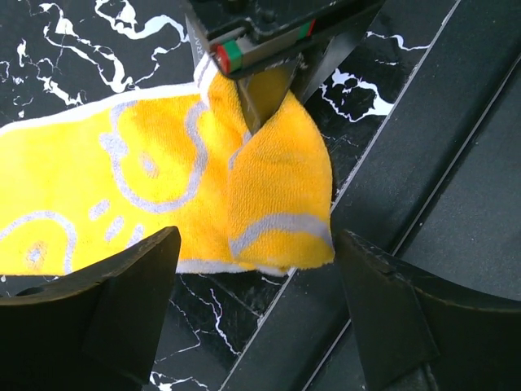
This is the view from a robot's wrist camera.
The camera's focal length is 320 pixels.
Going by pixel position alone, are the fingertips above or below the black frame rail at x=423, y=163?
below

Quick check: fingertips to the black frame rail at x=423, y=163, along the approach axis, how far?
4.5 cm

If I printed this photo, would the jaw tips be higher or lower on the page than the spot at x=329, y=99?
lower

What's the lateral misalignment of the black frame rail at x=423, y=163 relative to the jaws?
9.0 cm right

